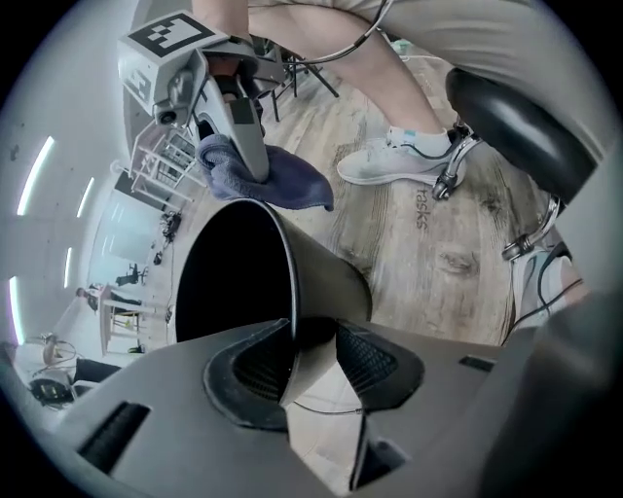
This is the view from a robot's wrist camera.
### Less than 1.6 meters from the camera: is that where the spot at (188, 169) is?
no

### Depth check: which is nearer the camera, the spot at (378, 205) or the spot at (437, 250)?
the spot at (437, 250)

### Find the depth of the spot at (434, 252). A rough figure will do.
0.24 meters

### Estimate the distance from the camera to the spot at (438, 258). A rough figure will do.
0.24 meters

### how far away is the spot at (350, 194) from the camera in this shot
A rough figure will do.
0.38 meters

